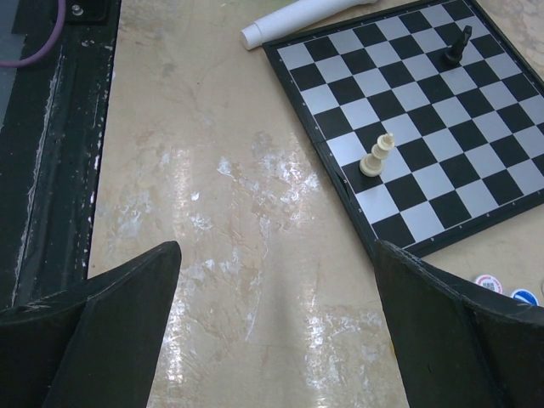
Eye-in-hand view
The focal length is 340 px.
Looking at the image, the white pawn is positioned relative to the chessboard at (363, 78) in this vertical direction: down.
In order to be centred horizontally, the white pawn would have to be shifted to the left.
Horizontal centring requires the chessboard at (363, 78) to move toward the left.
